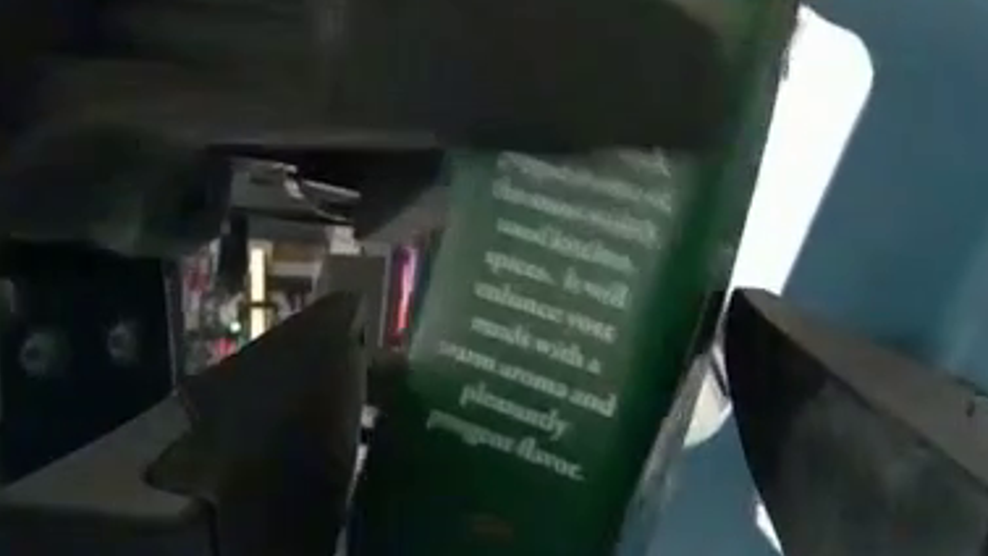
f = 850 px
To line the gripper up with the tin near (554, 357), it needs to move 0.1 in to the left.
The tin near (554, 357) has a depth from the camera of 3.3 in.
